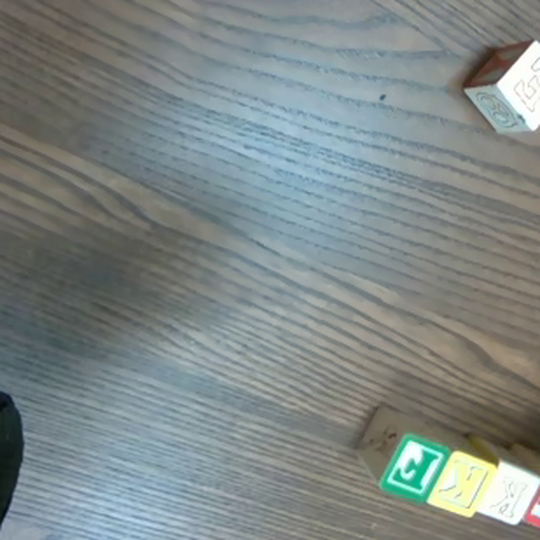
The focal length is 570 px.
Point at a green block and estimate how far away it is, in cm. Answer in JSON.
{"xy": [418, 462], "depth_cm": 27.1}
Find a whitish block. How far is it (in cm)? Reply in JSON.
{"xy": [519, 86], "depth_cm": 25.9}
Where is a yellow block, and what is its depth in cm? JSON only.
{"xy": [460, 488], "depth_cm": 28.1}
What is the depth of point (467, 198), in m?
0.293
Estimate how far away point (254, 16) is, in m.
0.249
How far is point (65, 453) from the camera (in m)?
0.252
